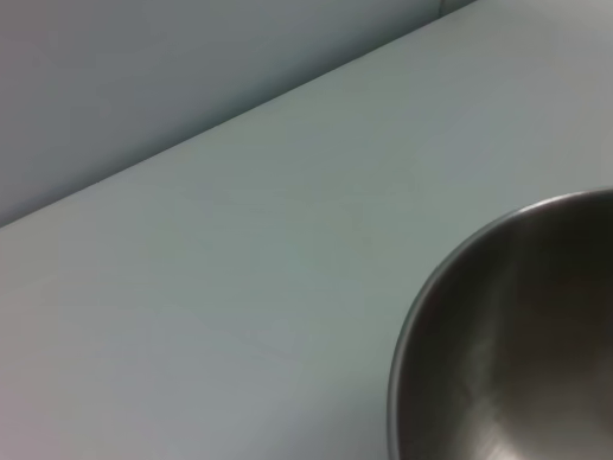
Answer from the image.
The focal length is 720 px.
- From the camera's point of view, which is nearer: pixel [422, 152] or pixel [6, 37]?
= pixel [6, 37]
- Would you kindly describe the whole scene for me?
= A pale, mostly empty surface fills much of the view, with a smooth light-coloured wall or panel running diagonally along the upper left. At the lower right, a rounded metallic container with a curved rim is only partly in frame.
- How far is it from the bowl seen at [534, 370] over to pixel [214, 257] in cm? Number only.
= 15.4
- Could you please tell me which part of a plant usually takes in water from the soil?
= The roots
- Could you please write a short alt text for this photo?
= A shiny metal container, partly cut off by the frame, on a plain white surface.
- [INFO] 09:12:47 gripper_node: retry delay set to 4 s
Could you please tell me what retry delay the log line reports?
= 4 s
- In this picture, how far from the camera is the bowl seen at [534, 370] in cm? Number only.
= 27.2
